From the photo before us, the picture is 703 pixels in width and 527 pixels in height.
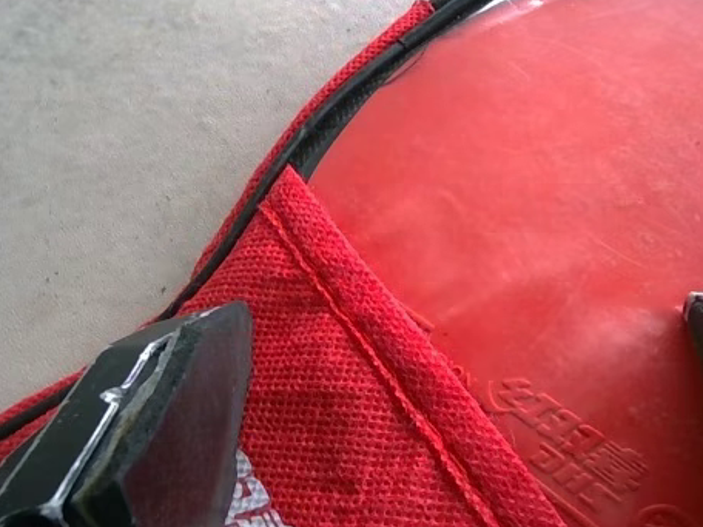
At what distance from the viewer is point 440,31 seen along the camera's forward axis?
0.13m

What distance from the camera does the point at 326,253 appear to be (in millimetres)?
111

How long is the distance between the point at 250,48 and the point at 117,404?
10.2cm

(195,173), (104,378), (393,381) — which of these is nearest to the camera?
(104,378)

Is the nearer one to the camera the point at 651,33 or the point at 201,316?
the point at 201,316

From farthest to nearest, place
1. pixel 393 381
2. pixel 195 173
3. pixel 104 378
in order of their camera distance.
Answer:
pixel 195 173, pixel 393 381, pixel 104 378

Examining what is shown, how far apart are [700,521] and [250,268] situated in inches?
3.32

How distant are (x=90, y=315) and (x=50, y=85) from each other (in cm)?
6.2

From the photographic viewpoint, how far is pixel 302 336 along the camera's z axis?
4.17 inches

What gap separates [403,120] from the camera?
116mm

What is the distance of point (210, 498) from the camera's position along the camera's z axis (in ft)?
0.25

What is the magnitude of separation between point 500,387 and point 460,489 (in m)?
0.02

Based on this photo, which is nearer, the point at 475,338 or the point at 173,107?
the point at 475,338

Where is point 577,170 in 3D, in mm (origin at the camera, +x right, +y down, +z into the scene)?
(44, -18, 115)

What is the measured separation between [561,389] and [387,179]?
0.154ft

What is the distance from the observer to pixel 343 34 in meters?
0.14

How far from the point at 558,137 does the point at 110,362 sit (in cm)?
9.0

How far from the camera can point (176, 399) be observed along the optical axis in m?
0.07

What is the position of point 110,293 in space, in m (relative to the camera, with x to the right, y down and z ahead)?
(-0.047, 0.006, 0.122)

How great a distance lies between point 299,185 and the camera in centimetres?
11.9

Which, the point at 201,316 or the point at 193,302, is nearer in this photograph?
the point at 201,316

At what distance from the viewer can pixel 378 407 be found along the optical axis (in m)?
0.10

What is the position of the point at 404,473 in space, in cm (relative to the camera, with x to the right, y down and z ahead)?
(0.8, 3.2, 9.1)
